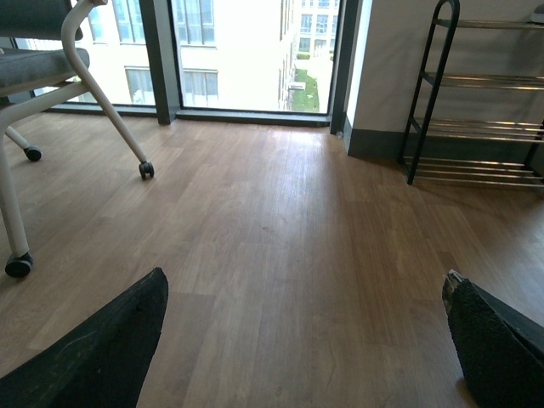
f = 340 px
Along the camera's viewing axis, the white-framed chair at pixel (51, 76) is 82 centimetres out.
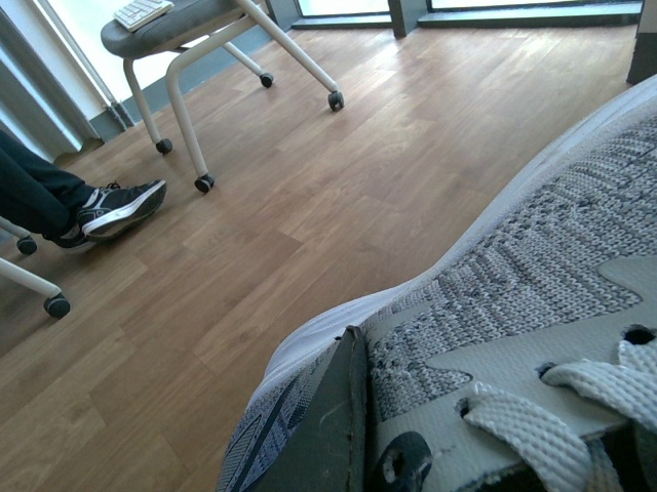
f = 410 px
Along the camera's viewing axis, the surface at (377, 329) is 9 centimetres out.
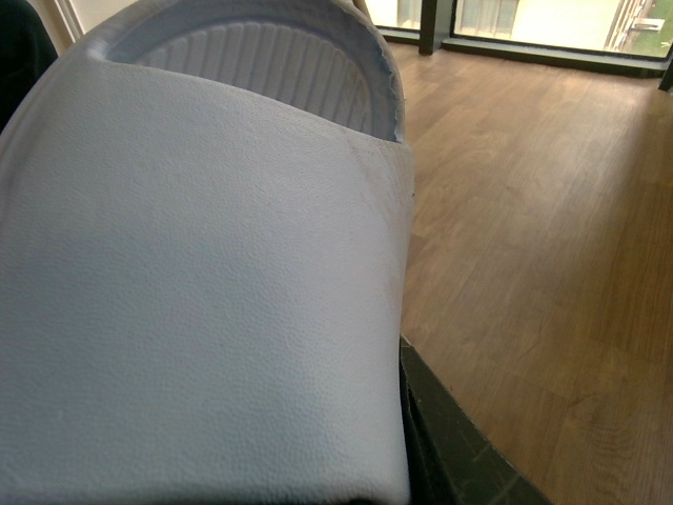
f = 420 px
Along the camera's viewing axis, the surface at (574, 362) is 57 centimetres out.
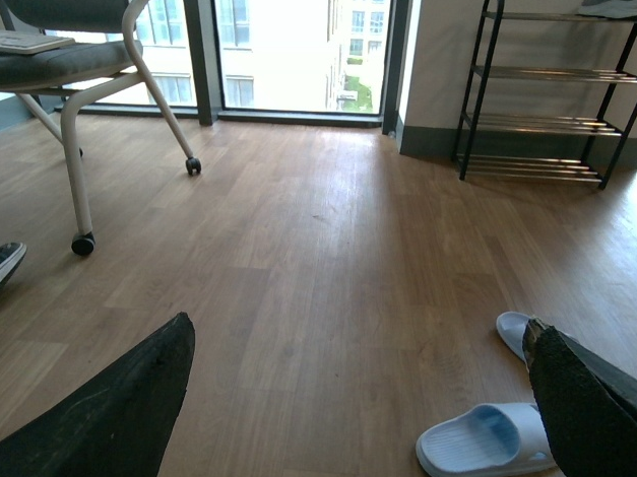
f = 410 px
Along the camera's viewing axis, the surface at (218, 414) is 62 centimetres out.
